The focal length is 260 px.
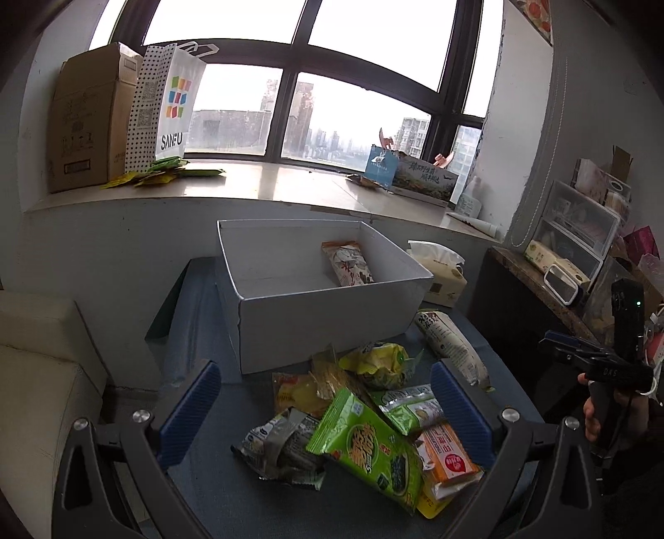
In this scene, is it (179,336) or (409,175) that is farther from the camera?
(409,175)

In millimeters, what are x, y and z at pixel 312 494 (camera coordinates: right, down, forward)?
(-15, 204, 189)

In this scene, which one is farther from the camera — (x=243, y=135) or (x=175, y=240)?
(x=243, y=135)

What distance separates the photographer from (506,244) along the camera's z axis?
0.731 meters

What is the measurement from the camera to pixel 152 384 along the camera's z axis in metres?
0.671

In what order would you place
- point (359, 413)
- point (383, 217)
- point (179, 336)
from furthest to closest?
point (383, 217), point (179, 336), point (359, 413)

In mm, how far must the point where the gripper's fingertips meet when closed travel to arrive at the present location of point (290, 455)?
119

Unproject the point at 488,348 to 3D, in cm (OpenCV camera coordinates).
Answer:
(32.9, 12.6, 43.9)

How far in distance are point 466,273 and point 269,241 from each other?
2.108 feet

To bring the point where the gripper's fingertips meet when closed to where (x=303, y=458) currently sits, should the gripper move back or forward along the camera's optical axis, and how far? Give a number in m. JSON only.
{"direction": "forward", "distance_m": 0.045}

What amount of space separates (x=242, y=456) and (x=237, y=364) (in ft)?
0.422

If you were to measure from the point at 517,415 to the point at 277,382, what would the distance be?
0.269 metres

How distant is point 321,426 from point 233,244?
1.043ft

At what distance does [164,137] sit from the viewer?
1.786 feet

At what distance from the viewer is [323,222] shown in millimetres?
464

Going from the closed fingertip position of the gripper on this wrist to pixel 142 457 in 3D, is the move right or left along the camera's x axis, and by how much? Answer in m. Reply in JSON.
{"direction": "left", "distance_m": 0.049}

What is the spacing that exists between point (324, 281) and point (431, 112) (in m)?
1.027

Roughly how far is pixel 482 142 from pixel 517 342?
102.2 cm

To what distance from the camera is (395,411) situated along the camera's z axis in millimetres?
251

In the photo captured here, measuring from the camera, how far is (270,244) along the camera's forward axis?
0.434 metres

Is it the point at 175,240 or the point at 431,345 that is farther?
the point at 175,240

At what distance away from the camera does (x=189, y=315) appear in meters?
0.349

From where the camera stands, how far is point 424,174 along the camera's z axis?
838 mm

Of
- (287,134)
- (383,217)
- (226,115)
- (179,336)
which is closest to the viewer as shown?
(179,336)

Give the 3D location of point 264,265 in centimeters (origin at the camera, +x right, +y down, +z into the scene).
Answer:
(-11.5, -4.0, 45.1)

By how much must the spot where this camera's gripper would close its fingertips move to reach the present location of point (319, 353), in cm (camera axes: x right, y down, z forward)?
(-1.1, 5.1, 19.5)

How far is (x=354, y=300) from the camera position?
30.6 cm
